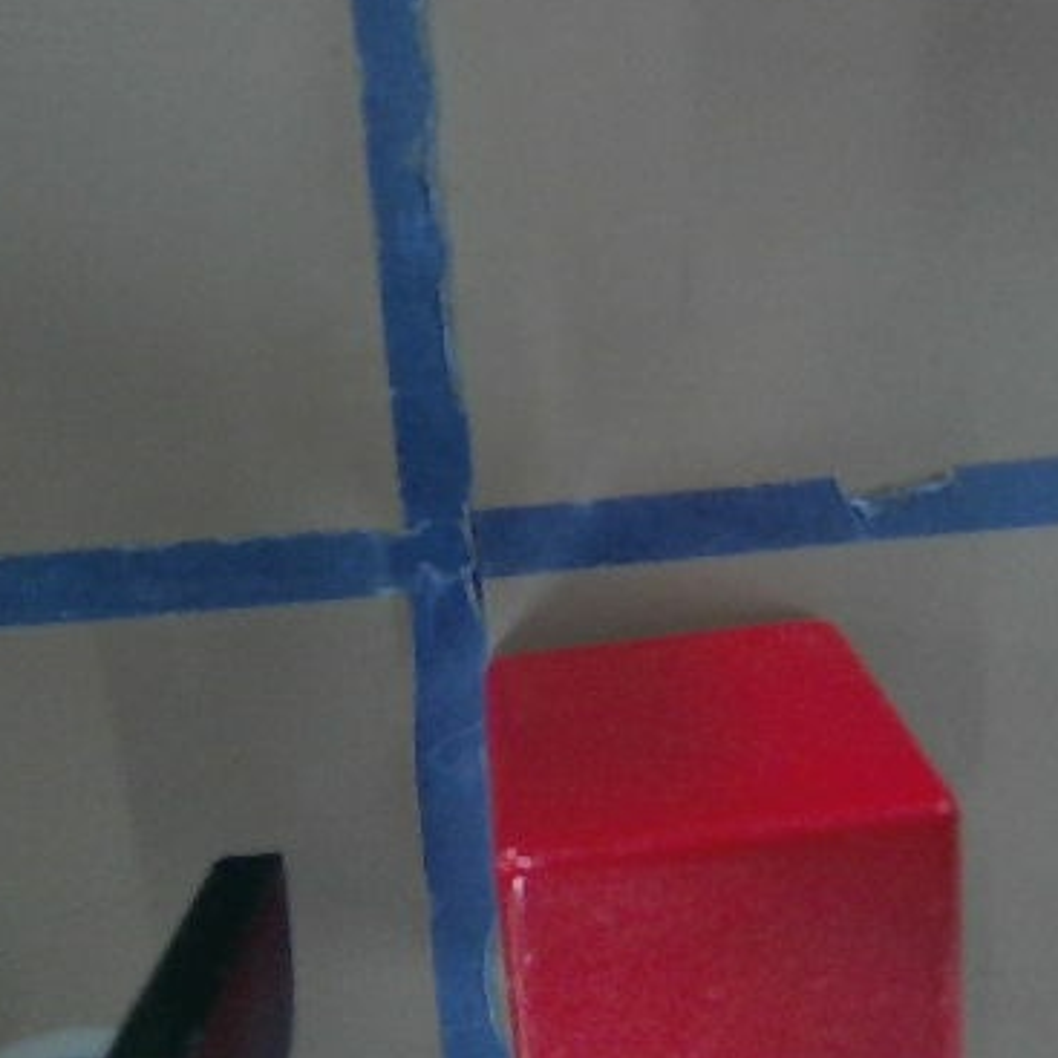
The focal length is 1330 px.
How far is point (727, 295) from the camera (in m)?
0.175
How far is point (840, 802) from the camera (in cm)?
14.5
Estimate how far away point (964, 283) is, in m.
0.177
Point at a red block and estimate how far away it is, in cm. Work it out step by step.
Location: (730, 828)
Edge pixels: (497, 854), (955, 854)
Span in the image = 955 - 497 = 458 px
Physical span ~ 4.9 cm
Distance from the camera = focal length * physical span / span in the image = 1330 * 4.9 / 458 = 14.2 cm
